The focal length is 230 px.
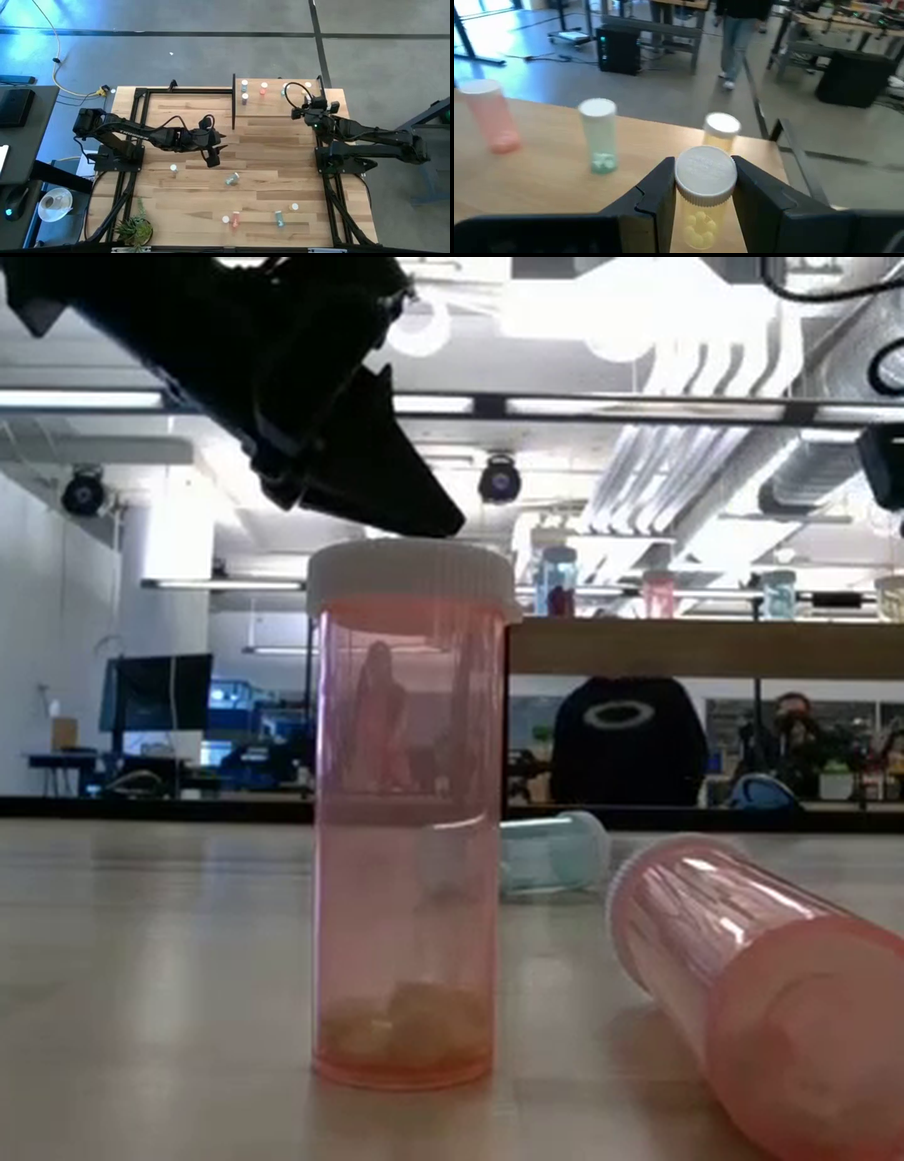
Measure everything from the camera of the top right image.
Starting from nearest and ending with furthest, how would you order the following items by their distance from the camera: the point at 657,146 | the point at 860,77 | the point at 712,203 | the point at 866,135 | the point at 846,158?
the point at 712,203, the point at 657,146, the point at 846,158, the point at 866,135, the point at 860,77

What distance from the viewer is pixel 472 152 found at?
0.661 ft

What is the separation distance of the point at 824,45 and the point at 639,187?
10.832 feet

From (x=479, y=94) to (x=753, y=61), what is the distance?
12.914ft

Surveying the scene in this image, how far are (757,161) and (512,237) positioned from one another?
22.5 centimetres

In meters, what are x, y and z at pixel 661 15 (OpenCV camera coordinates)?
(-0.291, -1.483, 3.020)

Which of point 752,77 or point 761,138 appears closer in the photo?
point 761,138

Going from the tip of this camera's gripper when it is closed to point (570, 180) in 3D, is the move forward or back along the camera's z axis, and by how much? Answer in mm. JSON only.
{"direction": "forward", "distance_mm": 80}

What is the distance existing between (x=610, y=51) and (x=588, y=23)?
978 mm

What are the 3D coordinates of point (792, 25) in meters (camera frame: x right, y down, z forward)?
(1.460, -1.358, 3.025)

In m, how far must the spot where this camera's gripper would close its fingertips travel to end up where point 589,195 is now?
0.12

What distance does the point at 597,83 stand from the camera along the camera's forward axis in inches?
97.68

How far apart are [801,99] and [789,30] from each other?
1131 millimetres

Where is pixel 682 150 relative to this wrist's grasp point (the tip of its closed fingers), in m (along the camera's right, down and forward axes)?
(-0.011, 0.006, 0.129)

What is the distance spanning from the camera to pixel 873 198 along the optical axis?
1.59 metres

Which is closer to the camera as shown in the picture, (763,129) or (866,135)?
(763,129)

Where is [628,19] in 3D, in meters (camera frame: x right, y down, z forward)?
(-0.653, -1.283, 2.696)

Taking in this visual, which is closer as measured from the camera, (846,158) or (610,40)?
(846,158)

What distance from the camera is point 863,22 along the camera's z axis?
2742mm

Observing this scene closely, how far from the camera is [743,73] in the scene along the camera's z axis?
10.760 feet

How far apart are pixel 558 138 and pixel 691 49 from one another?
300.3 centimetres

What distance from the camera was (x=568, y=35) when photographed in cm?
317.9

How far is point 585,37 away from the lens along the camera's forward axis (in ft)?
10.57

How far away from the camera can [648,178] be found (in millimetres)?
81

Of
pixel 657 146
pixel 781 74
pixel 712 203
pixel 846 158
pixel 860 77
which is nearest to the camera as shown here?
pixel 712 203

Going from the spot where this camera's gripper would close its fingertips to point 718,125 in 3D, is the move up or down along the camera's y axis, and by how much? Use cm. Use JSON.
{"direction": "up", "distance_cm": 2.0}

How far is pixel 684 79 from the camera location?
2845mm
